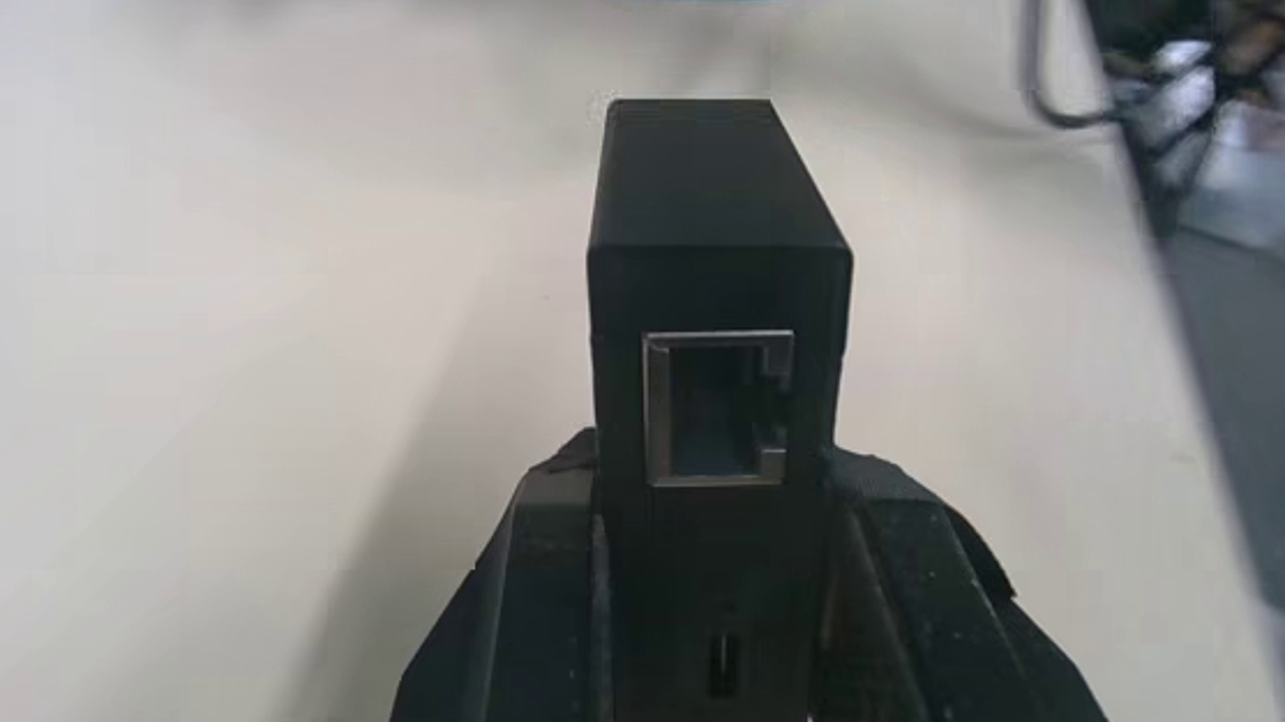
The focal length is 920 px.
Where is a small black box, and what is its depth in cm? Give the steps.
Pixel: (718, 257)
Edges: (598, 434), (831, 434)
Size in pixels = 831 − 598 = 233 px
True size ≈ 1.9 cm
Distance = focal length × true size ÷ size in pixels = 920 × 1.9 ÷ 233 = 7.5 cm
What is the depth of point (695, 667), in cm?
8.5
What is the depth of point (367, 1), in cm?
29.3
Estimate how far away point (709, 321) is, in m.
0.073
